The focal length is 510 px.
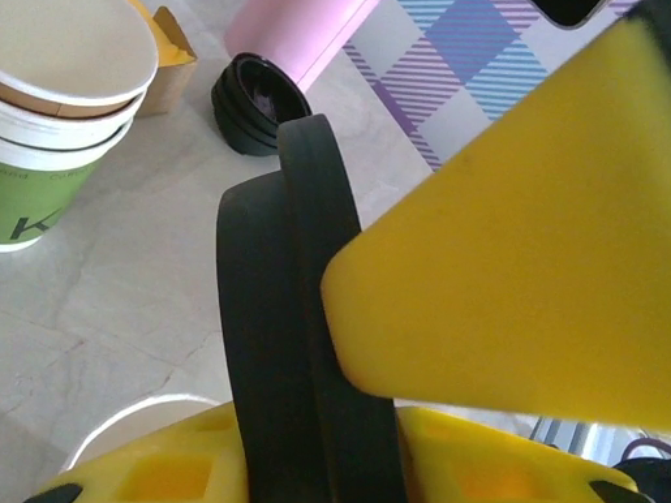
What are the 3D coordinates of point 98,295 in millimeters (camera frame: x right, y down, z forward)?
(-144, 26, 308)

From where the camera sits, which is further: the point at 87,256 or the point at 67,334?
the point at 87,256

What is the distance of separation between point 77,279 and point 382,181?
345 millimetres

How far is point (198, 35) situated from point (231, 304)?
484 mm

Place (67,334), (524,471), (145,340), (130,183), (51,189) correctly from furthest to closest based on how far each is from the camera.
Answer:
(130,183) → (145,340) → (67,334) → (51,189) → (524,471)

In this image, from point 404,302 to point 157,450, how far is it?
0.143 feet

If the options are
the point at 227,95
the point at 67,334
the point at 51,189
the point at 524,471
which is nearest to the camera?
the point at 524,471

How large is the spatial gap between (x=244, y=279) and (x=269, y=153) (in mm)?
379

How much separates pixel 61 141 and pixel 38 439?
0.151m

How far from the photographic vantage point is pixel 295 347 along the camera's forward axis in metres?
0.074

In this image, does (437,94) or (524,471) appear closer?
(524,471)

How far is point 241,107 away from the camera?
1.354 feet

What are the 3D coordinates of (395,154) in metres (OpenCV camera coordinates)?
(0.072, -0.117, 0.614)

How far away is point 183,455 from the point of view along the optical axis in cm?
7.1

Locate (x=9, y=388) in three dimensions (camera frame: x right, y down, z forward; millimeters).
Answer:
(-165, 70, 256)

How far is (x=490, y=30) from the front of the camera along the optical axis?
24.37 inches

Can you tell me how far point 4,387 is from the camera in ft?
0.837

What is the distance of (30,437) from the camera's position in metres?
0.252

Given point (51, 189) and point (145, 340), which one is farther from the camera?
point (145, 340)

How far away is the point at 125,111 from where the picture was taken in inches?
8.57

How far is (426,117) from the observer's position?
27.60 inches

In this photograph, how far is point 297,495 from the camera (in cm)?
7.3

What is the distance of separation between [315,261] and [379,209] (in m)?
0.473
